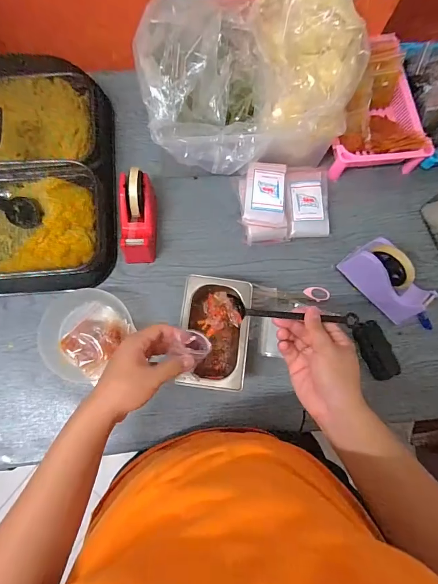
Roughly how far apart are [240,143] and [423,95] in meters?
0.470

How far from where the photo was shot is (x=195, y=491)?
12.61 inches

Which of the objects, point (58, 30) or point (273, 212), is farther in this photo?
point (58, 30)

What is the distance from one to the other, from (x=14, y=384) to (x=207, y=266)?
16.18 inches

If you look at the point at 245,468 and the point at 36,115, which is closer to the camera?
the point at 245,468

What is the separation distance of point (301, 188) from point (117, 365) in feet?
1.626

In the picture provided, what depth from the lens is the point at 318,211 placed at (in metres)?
0.691

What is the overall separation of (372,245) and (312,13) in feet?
1.328

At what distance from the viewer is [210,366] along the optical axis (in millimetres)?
607

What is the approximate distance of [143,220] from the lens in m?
0.642

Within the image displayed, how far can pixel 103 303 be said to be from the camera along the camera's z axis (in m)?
0.613

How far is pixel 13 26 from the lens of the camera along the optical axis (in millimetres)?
838

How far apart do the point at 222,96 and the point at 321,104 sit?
0.591ft

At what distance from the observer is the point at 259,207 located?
0.660 metres

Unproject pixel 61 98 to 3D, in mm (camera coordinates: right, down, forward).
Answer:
(-309, -380, 667)

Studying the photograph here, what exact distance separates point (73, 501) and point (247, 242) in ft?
1.641

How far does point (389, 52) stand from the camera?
75.6 cm

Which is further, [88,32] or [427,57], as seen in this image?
[88,32]

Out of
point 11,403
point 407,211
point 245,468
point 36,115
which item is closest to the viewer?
point 245,468

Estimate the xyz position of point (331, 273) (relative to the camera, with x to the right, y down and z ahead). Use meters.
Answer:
(0.227, -0.037, 0.713)

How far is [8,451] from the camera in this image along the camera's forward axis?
576mm

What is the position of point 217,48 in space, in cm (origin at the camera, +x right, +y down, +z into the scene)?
(-0.4, -43.7, 62.6)

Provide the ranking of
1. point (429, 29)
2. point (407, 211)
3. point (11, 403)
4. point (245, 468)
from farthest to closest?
point (429, 29), point (407, 211), point (11, 403), point (245, 468)
